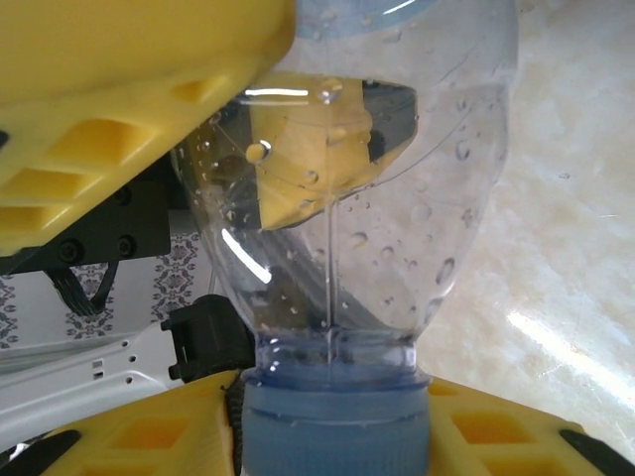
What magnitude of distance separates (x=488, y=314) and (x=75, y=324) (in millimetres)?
650

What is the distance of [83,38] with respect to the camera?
39 mm

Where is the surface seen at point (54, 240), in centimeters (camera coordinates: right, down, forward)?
(-6.8, 0.0, 9.9)

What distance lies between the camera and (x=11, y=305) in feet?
1.901

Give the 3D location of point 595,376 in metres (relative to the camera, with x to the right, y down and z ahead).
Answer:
(0.151, 0.073, 0.210)

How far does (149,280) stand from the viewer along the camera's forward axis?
2.215 ft

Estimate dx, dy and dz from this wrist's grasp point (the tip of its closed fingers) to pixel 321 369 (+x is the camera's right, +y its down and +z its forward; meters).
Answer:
(0.000, -0.013, -0.026)

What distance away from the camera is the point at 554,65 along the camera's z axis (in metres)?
0.226

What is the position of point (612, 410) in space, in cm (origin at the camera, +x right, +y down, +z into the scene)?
(15.6, 8.9, 20.4)

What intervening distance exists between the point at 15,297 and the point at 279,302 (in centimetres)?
67.7

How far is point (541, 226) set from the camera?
233 millimetres

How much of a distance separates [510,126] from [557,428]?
0.228 metres

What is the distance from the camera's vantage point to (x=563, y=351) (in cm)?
22.4

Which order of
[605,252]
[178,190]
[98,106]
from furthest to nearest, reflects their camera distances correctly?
[605,252] → [178,190] → [98,106]

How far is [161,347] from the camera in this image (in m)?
0.355

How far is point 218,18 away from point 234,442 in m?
0.078

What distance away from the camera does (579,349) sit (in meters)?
0.216

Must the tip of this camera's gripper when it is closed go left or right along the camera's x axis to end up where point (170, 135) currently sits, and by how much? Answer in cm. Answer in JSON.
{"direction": "left", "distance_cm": 2.1}

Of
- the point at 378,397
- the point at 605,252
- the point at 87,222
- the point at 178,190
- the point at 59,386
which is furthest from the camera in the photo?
the point at 59,386

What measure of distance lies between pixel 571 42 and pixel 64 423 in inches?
18.31

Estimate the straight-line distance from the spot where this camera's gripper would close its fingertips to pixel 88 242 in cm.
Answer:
7.4

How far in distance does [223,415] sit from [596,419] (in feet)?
0.743

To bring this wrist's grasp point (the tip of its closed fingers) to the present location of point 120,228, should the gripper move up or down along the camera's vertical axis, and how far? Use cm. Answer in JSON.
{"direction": "up", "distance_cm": 3.9}

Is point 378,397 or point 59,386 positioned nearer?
point 378,397

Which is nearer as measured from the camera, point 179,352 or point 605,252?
point 605,252

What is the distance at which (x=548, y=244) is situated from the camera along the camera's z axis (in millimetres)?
230

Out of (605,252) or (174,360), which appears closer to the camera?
(605,252)
